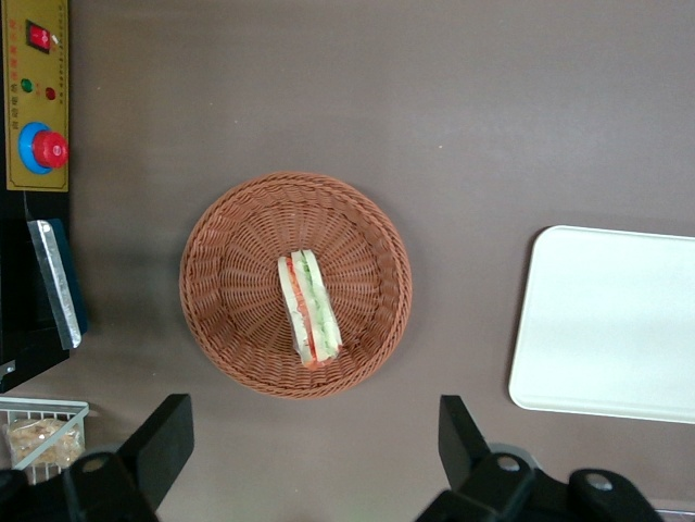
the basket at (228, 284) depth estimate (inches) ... 23
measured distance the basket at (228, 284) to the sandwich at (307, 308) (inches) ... 5
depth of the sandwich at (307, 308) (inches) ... 20
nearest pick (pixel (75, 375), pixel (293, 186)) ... pixel (293, 186)
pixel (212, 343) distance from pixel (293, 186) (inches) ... 9
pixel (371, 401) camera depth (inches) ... 24
